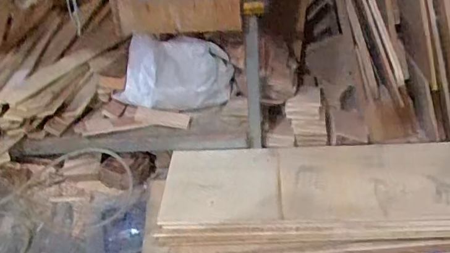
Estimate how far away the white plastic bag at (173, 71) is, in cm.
113.7
